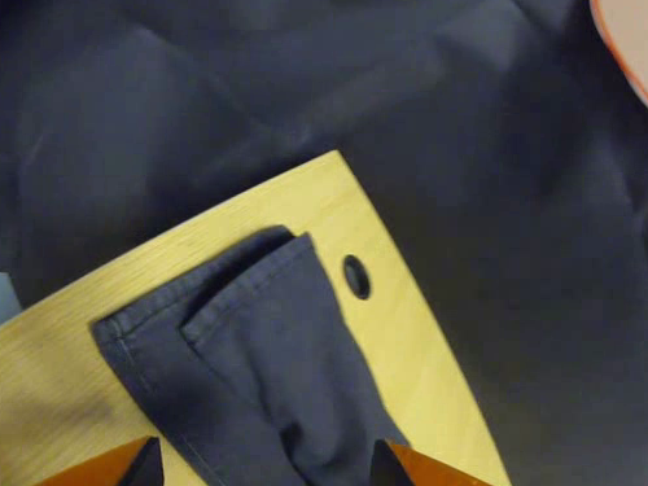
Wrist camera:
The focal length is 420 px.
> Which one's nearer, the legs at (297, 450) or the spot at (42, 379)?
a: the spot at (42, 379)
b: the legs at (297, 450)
a
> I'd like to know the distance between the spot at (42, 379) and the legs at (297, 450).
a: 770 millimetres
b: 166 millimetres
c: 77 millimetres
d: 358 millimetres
b
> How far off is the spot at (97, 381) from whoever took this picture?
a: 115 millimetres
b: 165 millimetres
b
